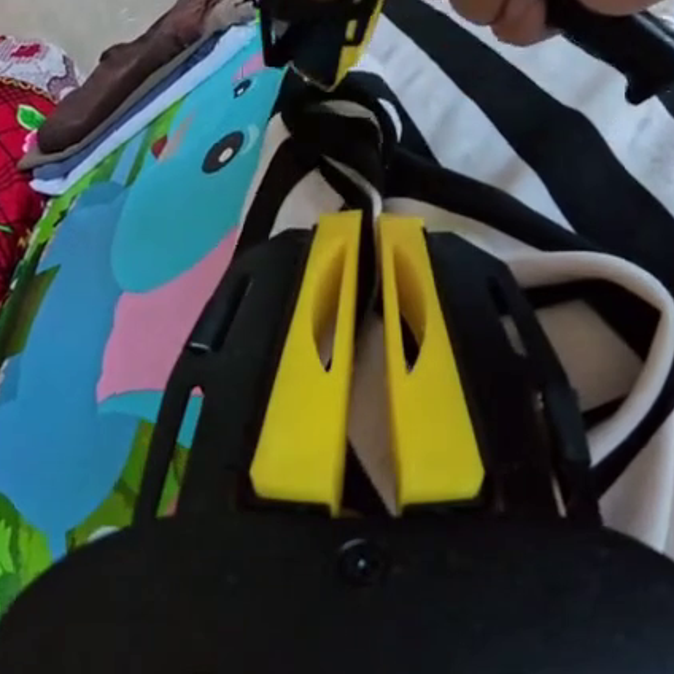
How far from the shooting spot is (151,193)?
0.507 meters

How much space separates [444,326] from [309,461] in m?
0.037

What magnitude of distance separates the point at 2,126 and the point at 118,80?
0.338 meters

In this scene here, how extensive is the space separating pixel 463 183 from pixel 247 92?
382 mm

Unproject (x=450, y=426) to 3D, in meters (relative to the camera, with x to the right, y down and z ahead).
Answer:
(0.018, 0.015, 0.074)

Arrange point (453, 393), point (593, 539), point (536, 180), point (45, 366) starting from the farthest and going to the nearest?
point (45, 366)
point (536, 180)
point (453, 393)
point (593, 539)

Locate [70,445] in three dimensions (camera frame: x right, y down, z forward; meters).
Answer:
(-0.244, 0.113, 0.383)

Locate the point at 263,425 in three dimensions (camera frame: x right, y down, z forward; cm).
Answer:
(-1.2, 1.5, 7.7)

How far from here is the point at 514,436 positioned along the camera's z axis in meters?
0.071

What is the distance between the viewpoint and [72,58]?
3.072ft

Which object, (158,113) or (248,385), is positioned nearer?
(248,385)

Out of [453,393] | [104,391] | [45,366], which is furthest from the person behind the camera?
[45,366]

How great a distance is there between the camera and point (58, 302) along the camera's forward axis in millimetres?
516

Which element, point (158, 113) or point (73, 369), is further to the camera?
point (158, 113)

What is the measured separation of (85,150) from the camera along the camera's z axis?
66.4 centimetres

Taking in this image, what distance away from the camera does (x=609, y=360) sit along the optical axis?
0.173 meters

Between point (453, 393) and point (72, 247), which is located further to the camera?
point (72, 247)

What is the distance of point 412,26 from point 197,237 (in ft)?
0.960

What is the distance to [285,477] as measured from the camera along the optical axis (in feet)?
0.233

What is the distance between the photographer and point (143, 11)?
0.868m

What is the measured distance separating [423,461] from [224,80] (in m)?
0.633

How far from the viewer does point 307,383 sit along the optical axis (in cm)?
8.2

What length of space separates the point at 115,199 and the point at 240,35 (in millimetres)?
298
